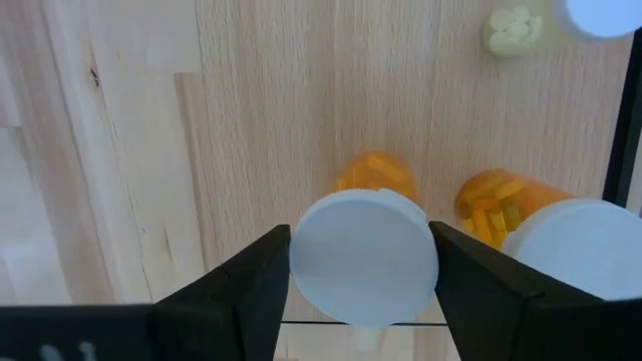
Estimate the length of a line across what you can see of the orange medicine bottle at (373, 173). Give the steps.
Real size ≈ 3.7 cm
Endpoints: (342, 169), (413, 179)
Size in the image = √((413 - 342)² + (179 - 169)²) = 72 px
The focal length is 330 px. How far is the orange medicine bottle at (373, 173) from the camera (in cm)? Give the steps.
Distance from the camera = focal length · real size / size in the image = 330 · 3.7 / 72 = 17.0 cm
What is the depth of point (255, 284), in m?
0.07
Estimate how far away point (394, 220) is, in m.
0.09
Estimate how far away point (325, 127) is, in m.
0.17
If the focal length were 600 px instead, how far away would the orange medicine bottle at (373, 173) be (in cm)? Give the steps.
Distance from the camera = focal length · real size / size in the image = 600 · 3.7 / 72 = 30.8 cm
